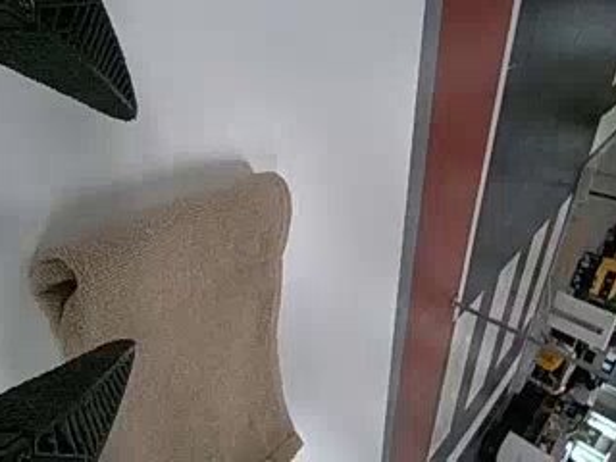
1. Please tell me the depth of pixel column 58, row 102 as seen from the camera.
That's 0.209 meters.
2. how far apart pixel column 58, row 102 and pixel column 326, row 212
It comes to 0.247 meters.
3. Depth to pixel column 566, row 149, please.
Approximately 4.536 meters.
4. For this image, determine the depth of pixel column 576, row 333.
About 6.486 meters from the camera.
5. Work out how far pixel column 283, row 282 is from the camera's viewpoint.
0.393 meters or so.
6. Hey, which is nearer the camera, pixel column 193, row 253 or pixel column 410, row 416?
pixel column 193, row 253
7. For this image, determine the depth of pixel column 326, row 212.
About 0.404 meters from the camera.
